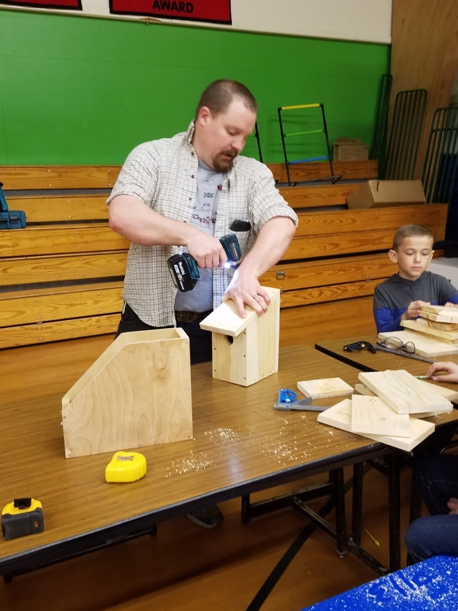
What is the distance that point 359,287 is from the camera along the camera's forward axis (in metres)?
5.75

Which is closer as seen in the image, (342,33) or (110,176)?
(110,176)

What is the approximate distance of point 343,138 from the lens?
6.95 meters

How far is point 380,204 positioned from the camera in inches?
235

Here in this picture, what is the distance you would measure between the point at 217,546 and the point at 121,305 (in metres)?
2.88

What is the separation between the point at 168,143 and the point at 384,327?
4.13ft

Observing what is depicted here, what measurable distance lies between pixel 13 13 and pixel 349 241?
4074 millimetres

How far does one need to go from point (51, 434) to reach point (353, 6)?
710 centimetres

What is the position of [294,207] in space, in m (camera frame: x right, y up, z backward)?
(0.75, 1.13, -5.98)

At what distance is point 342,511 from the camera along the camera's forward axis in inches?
76.2

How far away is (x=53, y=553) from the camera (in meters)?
0.91

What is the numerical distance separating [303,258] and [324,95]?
2.54 m

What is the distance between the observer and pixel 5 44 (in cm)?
498

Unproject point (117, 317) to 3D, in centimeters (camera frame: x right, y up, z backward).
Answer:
(-96, -11, -450)

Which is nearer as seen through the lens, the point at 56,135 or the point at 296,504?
the point at 296,504

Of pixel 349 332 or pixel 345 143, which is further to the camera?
pixel 345 143

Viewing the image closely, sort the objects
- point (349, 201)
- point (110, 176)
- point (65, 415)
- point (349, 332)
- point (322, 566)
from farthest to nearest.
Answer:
point (349, 201)
point (110, 176)
point (349, 332)
point (322, 566)
point (65, 415)

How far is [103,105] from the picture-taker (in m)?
5.54

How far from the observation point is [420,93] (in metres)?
6.70

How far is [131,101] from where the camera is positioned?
18.6ft

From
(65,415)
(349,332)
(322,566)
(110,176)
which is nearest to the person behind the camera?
(65,415)

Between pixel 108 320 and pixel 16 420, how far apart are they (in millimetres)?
3154

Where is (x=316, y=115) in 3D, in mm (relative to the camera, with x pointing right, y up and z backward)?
(1144, 2481, -6777)
